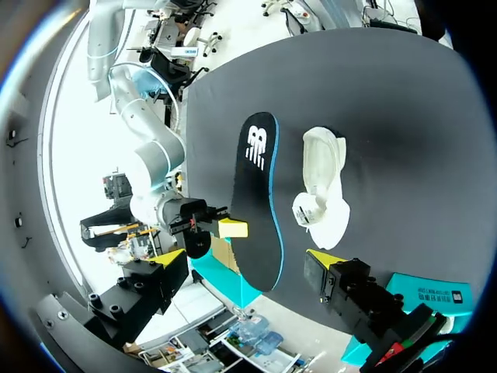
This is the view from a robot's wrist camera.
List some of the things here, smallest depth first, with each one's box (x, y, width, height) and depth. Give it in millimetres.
- black shoe insole: [230, 113, 53, 178]; 216 mm
- black office chair: [139, 47, 70, 79]; 1647 mm

